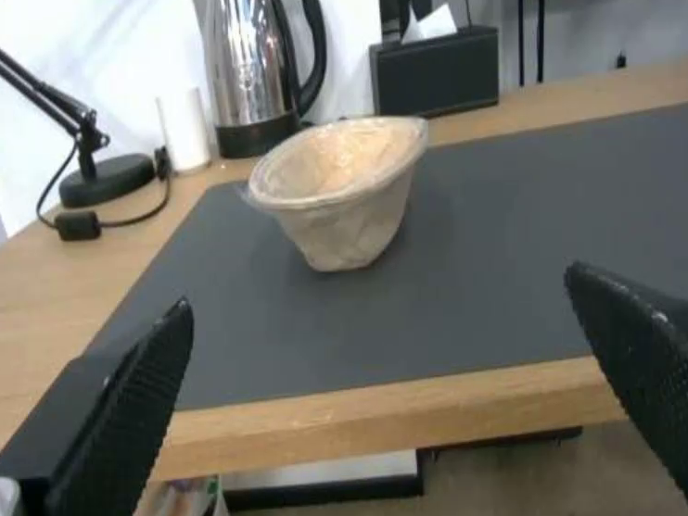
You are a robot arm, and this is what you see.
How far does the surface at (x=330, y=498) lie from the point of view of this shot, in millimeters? Estimated at 1208 mm.
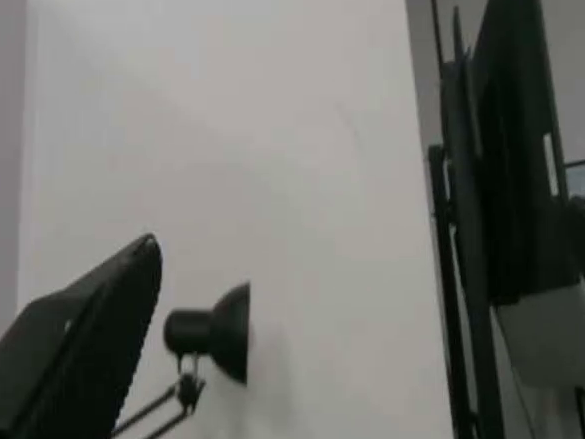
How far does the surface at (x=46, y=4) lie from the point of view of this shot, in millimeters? Estimated at 1123 mm.
